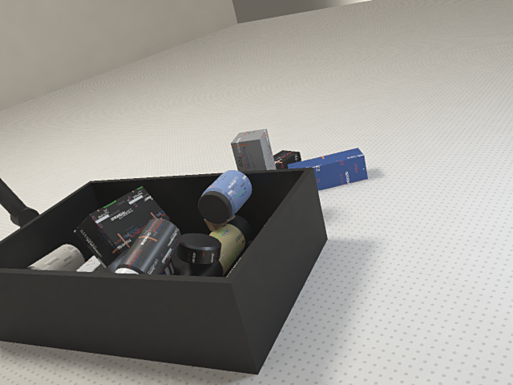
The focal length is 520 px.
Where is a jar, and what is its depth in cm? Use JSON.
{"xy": [224, 196], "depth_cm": 100.0}
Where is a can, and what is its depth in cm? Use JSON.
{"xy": [199, 249], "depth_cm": 94.2}
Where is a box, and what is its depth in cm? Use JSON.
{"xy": [119, 225], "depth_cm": 98.1}
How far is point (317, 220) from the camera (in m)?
1.058
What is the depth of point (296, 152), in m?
1.432
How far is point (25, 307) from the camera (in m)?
0.956
